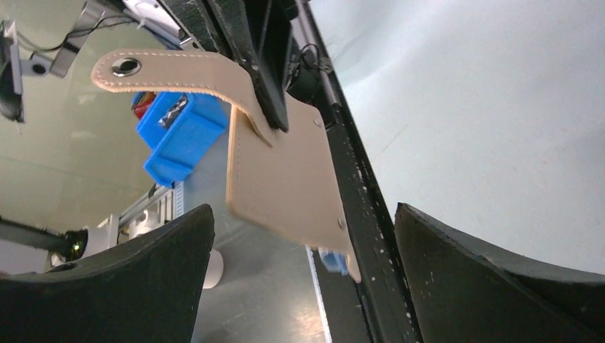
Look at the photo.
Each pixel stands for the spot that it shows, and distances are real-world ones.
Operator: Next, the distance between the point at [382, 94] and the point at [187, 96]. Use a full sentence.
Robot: The 3D distance between the point at [382, 94] and the point at [187, 96] comes to 42.1 cm.
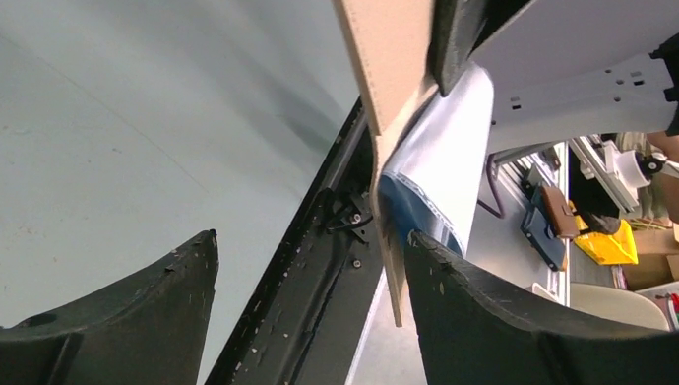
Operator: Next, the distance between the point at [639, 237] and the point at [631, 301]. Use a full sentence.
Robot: The 3D distance between the point at [639, 237] and the point at [631, 301] comes to 248.0 cm.
